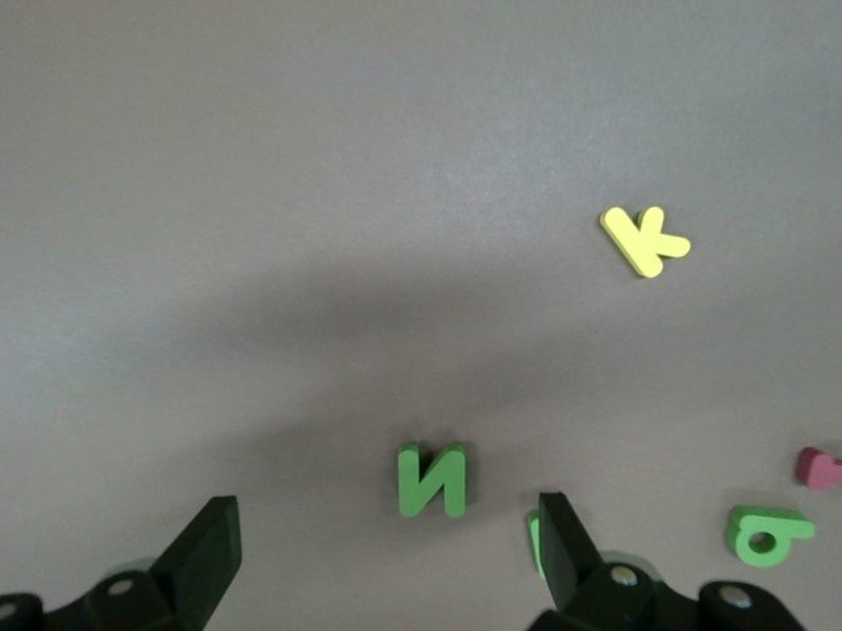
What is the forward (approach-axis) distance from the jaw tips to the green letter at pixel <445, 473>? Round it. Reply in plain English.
Along where the gripper points, the separation between its tips and the green letter at pixel <445, 473> is 6 cm.

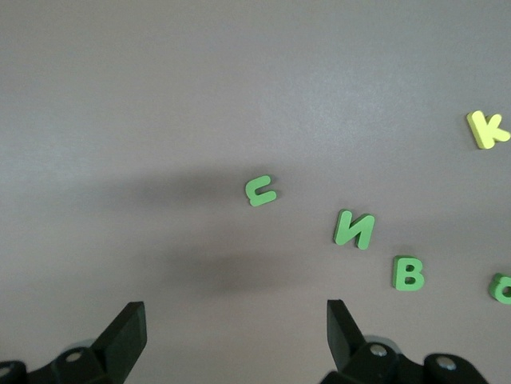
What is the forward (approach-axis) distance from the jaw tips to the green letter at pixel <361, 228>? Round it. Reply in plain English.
Along where the gripper points, the separation between its tips and the green letter at pixel <361, 228> is 11 cm.

